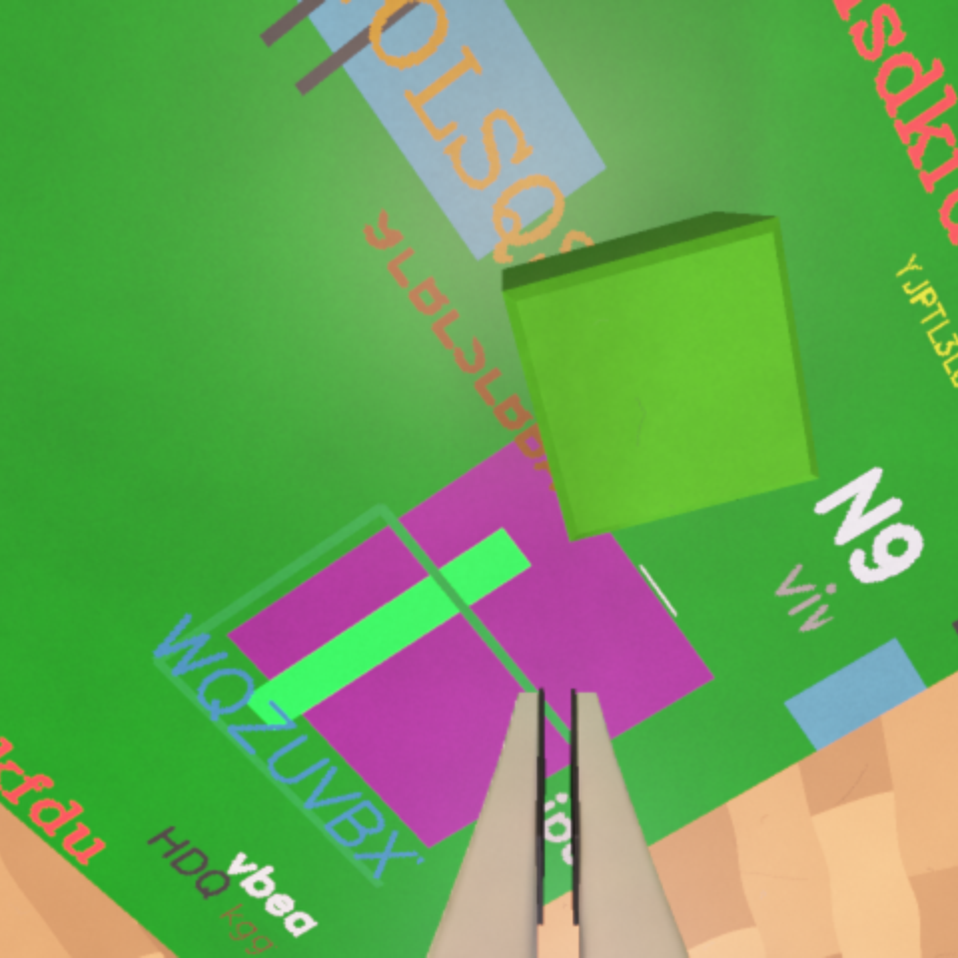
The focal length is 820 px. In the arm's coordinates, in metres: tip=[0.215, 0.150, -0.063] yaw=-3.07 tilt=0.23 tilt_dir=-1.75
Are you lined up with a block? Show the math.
Block: at (663, 370)
Where the gripper would land: (549, 646)
Offset right in the picture ≈ 0.011 m
Offset up in the picture ≈ 0.051 m
Picture right, in the arm's axes = (cos(yaw), sin(yaw)) = (cos(-3.07), sin(-3.07)) = (-0.997, -0.072)
Picture up, in the arm's axes = (-sin(yaw), cos(yaw)) = (0.072, -0.997)
Move = offset right * picture right + offset up * picture up = 0.011 * (-0.997, -0.072) + 0.051 * (0.072, -0.997) = (-0.007, -0.052) m
Target = tip + move = (0.215, 0.150) + (-0.007, -0.052) = (0.208, 0.098) m
Distance to move = sqrt((-0.007)^2 + (-0.052)^2) = 0.052 m
Lined up (within 0.02 m)? 0.052 >= 0.02, so no
